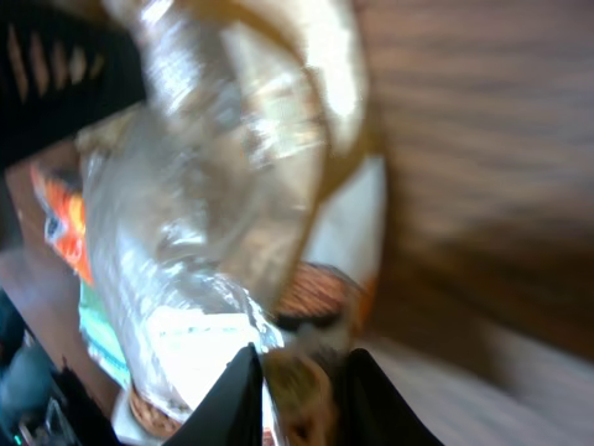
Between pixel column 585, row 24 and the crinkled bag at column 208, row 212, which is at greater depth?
the crinkled bag at column 208, row 212
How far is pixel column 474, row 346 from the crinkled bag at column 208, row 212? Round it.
Straight line: 0.08 m.
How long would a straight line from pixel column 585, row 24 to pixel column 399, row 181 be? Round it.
Around 0.05 m, point to point.
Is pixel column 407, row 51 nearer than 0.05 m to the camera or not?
no
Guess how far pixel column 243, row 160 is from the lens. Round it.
Depth: 0.11 m.
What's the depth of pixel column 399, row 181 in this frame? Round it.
It's about 0.10 m away.
